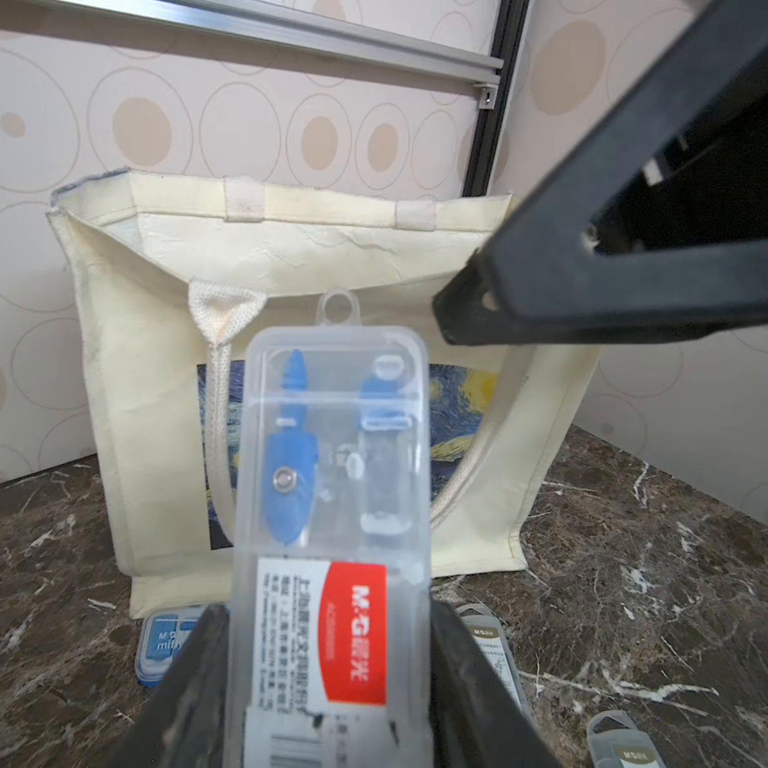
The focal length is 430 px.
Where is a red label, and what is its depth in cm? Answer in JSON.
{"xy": [352, 649], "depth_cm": 8.2}
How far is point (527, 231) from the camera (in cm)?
7.0
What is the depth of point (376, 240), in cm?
39.8
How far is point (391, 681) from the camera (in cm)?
8.1
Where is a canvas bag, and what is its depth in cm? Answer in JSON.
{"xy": [233, 251], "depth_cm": 38.4}
